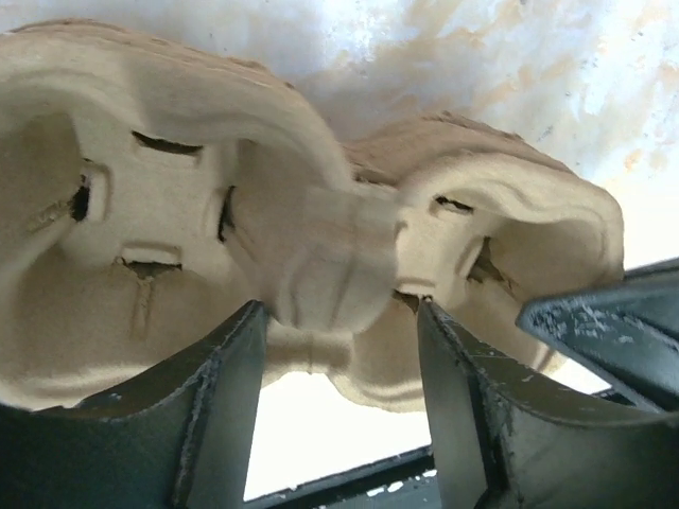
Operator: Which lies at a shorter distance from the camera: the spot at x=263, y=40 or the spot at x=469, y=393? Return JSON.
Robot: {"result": "spot at x=469, y=393"}
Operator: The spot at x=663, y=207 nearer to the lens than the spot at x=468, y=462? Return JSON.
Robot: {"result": false}
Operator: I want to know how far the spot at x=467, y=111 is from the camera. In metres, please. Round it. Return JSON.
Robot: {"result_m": 0.22}
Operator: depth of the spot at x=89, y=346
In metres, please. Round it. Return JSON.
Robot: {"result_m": 0.13}
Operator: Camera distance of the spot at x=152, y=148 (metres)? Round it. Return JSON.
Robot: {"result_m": 0.13}
